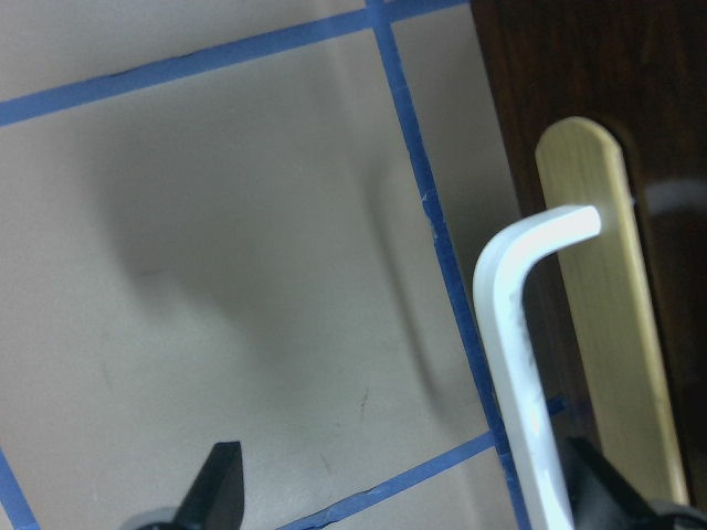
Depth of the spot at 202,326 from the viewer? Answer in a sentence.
In this image, the depth of the spot at 202,326 is roughly 264 mm.
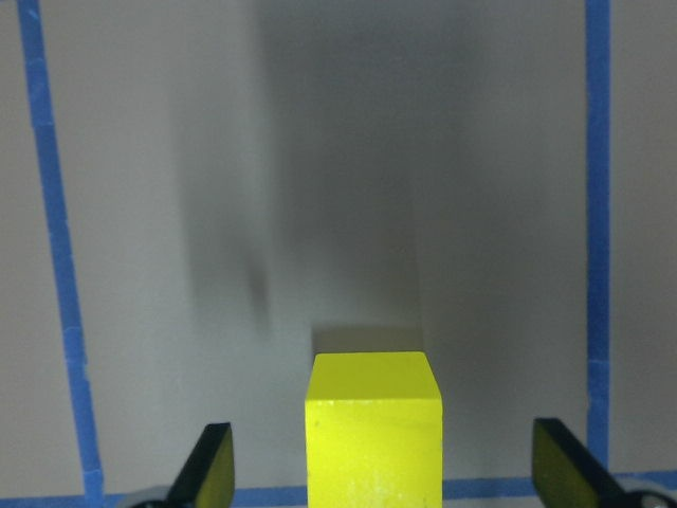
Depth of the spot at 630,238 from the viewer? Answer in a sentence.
In this image, the depth of the spot at 630,238 is roughly 219 mm.
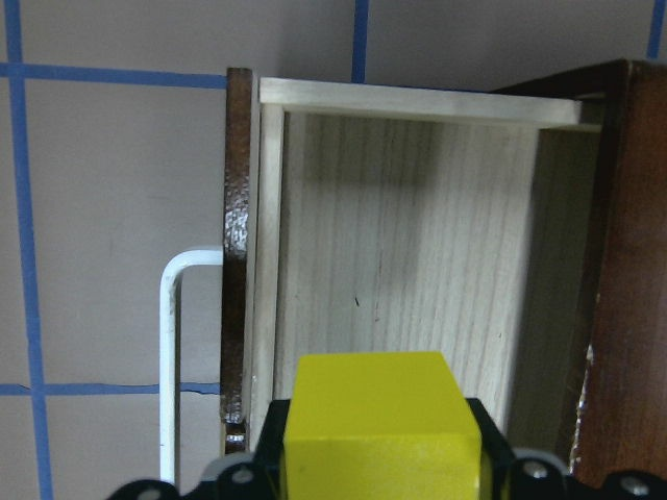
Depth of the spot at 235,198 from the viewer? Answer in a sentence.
In this image, the depth of the spot at 235,198 is roughly 194 mm.
